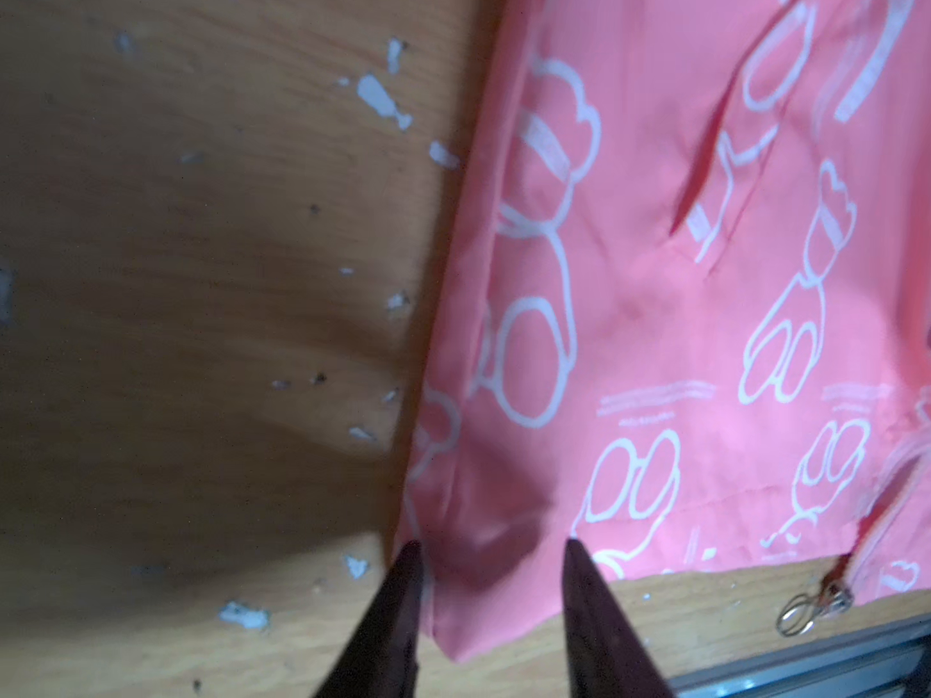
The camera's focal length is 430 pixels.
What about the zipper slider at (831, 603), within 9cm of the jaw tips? no
